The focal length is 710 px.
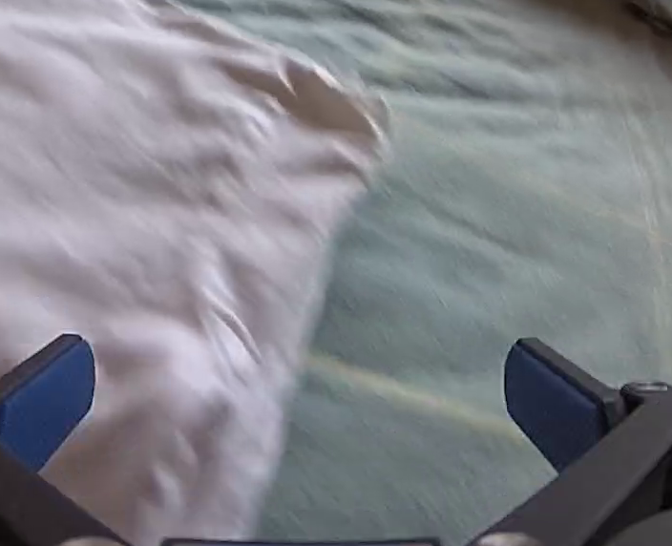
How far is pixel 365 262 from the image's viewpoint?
0.259m

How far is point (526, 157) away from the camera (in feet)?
1.130

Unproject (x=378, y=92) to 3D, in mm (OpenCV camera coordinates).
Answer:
(21, -88, 339)

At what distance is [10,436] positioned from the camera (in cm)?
10.4

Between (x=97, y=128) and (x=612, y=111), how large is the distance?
32.4cm

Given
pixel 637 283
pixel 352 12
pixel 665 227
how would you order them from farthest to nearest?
pixel 352 12 → pixel 665 227 → pixel 637 283

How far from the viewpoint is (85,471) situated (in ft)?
0.526

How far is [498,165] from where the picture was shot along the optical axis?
0.330 metres

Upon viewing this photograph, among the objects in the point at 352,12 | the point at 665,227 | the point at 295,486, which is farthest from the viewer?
the point at 352,12

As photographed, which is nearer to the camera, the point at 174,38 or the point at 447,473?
the point at 447,473

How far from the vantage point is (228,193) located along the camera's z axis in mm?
228

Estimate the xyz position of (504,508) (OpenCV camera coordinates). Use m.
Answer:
(0.052, 0.074, 0.209)

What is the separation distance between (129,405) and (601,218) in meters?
0.250

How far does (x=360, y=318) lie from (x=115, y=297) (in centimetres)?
8.5

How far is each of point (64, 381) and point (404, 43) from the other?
30.9 cm

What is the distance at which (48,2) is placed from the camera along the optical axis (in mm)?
264

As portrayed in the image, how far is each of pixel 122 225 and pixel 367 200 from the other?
0.108 meters

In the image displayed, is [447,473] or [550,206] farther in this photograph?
[550,206]

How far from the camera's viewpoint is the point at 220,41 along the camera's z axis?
11.23 inches

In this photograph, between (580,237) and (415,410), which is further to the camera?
(580,237)

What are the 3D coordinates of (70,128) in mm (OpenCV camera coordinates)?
(-89, -47, 223)

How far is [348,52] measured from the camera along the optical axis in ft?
1.162

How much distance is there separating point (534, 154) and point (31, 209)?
247 millimetres
